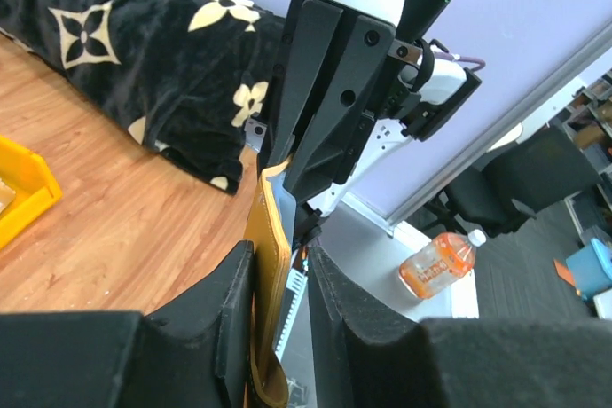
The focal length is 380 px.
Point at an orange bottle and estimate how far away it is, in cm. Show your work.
Position in the image: (442, 263)
Endpoints: (408, 288), (482, 232)
Span in the image = √((482 - 408)² + (288 - 232)²) = 93 px
True span ≈ 20.1 cm
Depth = focal length · true span / span in the image = 380 · 20.1 / 93 = 82.1 cm
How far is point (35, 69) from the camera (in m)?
0.725
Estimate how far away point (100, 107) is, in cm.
72.5
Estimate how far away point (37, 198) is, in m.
0.531
